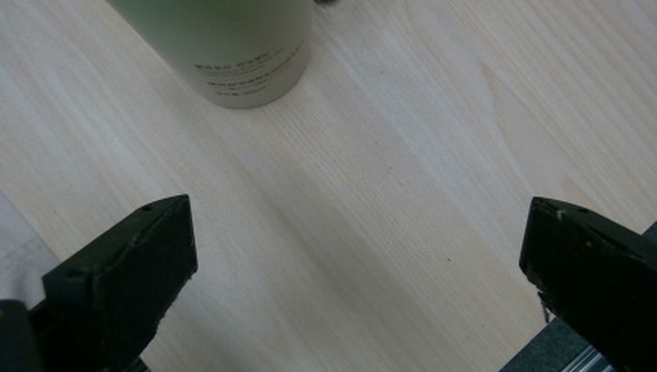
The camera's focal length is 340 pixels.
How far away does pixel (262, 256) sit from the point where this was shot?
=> 19.0 cm
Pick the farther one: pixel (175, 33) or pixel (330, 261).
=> pixel (330, 261)
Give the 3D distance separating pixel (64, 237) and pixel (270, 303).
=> 11.8 cm
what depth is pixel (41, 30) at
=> 18.7 cm
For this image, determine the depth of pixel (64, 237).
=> 18.3 cm
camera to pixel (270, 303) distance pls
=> 19.0 cm
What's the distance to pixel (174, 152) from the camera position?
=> 18.9 cm
